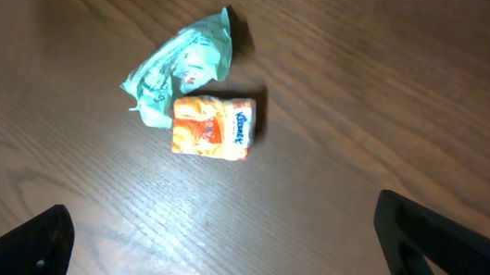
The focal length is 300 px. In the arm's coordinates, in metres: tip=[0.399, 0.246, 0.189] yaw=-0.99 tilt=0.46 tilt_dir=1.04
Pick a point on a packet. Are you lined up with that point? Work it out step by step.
Packet: at (214, 121)
Going straight down, the gripper lands at: (260, 148)
Offset right in the image ≈ -0.038 m
Offset up in the image ≈ 0.026 m
Image right, in the arm's axes = (cos(yaw), sin(yaw)) = (cos(-0.99), sin(-0.99)) = (0.549, -0.836)
Image up, in the arm's axes = (-sin(yaw), cos(yaw)) = (0.836, 0.549)
Move = offset right * image right + offset up * image up = -0.038 * (0.549, -0.836) + 0.026 * (0.836, 0.549) = (0.001, 0.046) m
Target = tip + move = (0.399, 0.246) + (0.001, 0.046) = (0.400, 0.292) m
Distance to move = sqrt(0.001^2 + 0.046^2) = 0.046 m
Lined up (within 0.02 m)? 0.046 >= 0.02, so no
